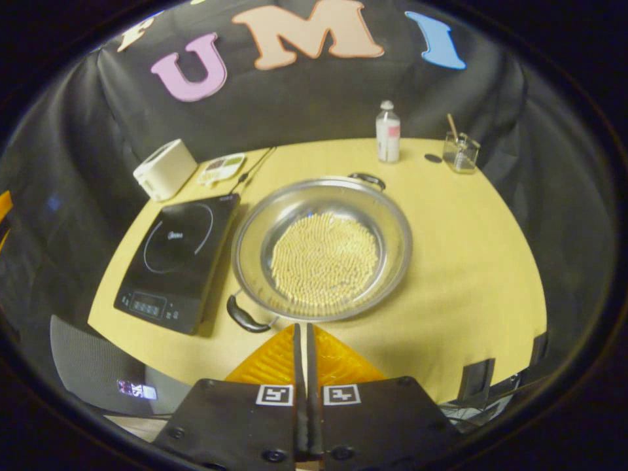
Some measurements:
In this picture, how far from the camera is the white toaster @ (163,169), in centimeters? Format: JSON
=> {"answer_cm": 53.5}
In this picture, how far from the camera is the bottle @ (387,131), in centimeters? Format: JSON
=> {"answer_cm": 42.9}
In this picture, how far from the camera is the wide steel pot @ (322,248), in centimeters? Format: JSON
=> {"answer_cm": 35.7}
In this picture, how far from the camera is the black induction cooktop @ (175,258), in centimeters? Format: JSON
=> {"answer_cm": 34.5}
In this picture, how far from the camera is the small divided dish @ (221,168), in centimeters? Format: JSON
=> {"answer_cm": 63.6}
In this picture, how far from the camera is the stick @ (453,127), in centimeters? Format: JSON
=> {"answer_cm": 41.6}
